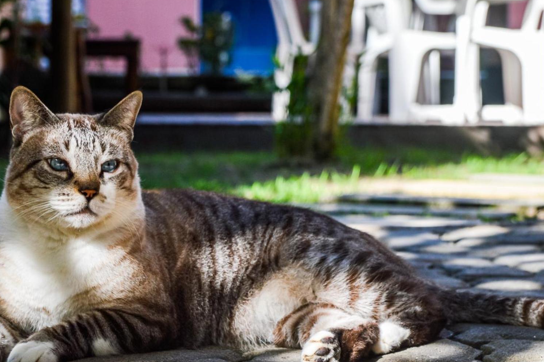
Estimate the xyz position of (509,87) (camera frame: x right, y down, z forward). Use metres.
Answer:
(3.26, -1.28, 11.05)

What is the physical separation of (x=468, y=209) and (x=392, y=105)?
509 centimetres

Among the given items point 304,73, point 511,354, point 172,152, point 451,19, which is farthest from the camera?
point 451,19

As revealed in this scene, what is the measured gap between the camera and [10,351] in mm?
2480

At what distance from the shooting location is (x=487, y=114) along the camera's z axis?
1101cm

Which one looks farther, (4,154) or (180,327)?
(4,154)

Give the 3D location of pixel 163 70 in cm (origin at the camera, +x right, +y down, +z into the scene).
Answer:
(-239, -242, 1743)

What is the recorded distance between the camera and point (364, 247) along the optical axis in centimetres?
298

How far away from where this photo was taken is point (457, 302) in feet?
9.80

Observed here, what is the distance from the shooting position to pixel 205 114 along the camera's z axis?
44.2 feet

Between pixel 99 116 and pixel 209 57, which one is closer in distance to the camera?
pixel 99 116

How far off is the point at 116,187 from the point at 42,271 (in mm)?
375

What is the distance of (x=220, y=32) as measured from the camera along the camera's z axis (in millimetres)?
16821

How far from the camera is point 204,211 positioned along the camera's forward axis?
10.7ft

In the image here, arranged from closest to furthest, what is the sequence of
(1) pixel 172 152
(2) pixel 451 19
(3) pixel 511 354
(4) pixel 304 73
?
1. (3) pixel 511 354
2. (4) pixel 304 73
3. (1) pixel 172 152
4. (2) pixel 451 19

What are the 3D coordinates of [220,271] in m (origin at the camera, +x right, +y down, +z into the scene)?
(-0.20, 0.35, 3.02)

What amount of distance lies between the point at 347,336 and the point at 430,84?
10535mm

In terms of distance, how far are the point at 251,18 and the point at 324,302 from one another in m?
16.5

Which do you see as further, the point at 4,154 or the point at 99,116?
the point at 4,154

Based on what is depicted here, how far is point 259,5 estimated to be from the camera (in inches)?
737

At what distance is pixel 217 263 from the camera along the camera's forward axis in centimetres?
304

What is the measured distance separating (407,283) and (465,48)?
24.8 ft

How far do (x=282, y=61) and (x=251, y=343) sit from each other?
8339mm
